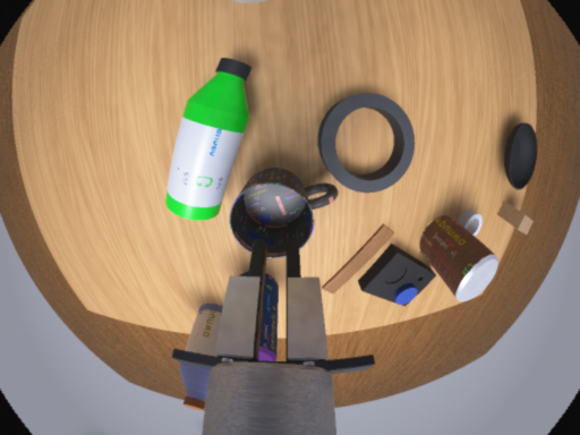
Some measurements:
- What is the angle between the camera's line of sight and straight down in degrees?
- 27°.
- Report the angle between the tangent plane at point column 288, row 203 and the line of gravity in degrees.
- 90°.
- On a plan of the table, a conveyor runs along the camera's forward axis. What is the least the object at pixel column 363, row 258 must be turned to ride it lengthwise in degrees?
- 36°.
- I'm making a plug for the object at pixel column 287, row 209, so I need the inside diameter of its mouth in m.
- 0.07 m.
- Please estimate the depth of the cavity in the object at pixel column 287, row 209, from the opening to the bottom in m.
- 0.06 m.
